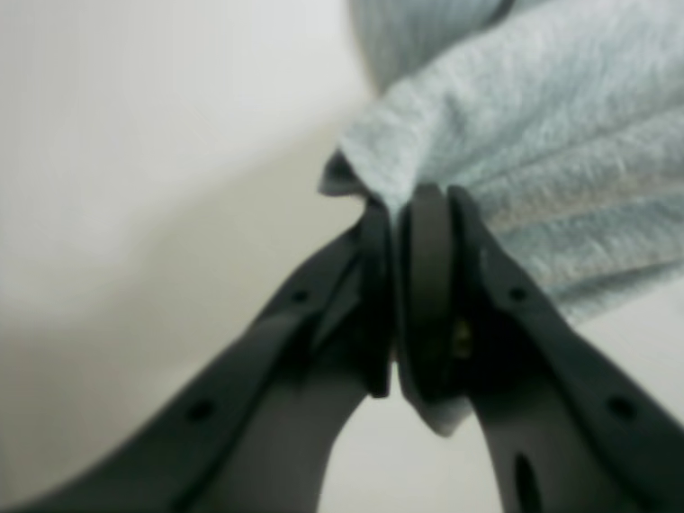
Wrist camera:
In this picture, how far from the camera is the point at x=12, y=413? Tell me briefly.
I'd estimate 340 millimeters.
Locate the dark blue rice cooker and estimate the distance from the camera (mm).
I can't see the dark blue rice cooker here.
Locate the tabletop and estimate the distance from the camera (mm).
x=129, y=125, 295 millimeters
